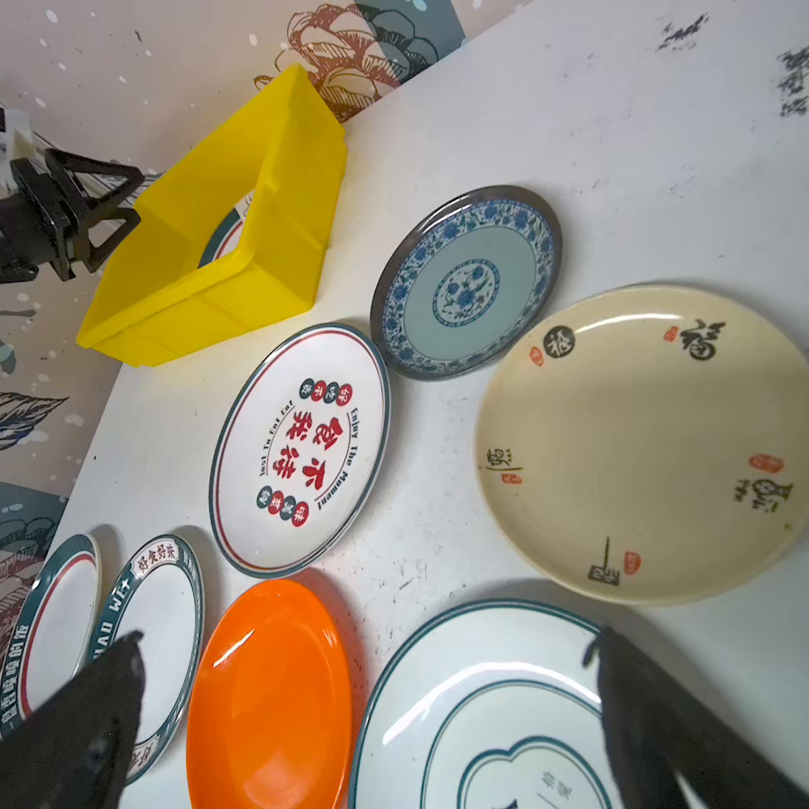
<question>Could you check whether the gripper is right or left of the orange plate at pixel [267, 756] in this image?
Options: right | left</question>
<answer>right</answer>
<question>which way from the cream plate at pixel [654, 423] are the jaws in the image, right or left?
Options: left | right</question>
<answer>left</answer>
<question>When the teal patterned plate at pixel [465, 284] is moved over to the cream plate at pixel [654, 423], does it end up farther from the camera or closer to it?
Options: farther | closer</question>
<answer>closer</answer>
<question>Looking at this image, if the gripper moves 200 mm forward, will the fingertips stop short of the orange plate at pixel [267, 756]?
Options: Yes | No</question>
<answer>No</answer>
